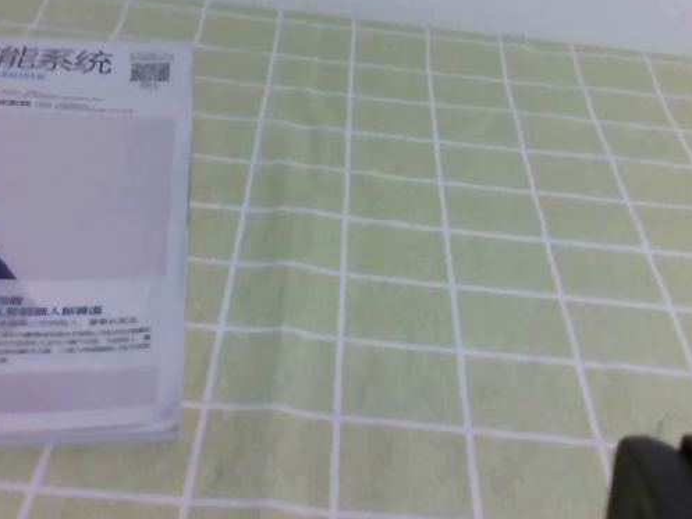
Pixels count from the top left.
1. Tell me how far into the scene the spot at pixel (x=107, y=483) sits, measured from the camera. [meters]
Maybe 0.274 meters.
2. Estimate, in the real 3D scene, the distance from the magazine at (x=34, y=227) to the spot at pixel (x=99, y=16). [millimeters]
It's about 206 millimeters.
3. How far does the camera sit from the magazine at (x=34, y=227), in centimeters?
Maybe 36.3 centimeters.
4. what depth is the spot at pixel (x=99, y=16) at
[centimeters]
51.8 centimeters.
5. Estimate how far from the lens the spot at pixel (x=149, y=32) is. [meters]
The depth is 0.510 meters.
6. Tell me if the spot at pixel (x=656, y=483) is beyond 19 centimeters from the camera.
No
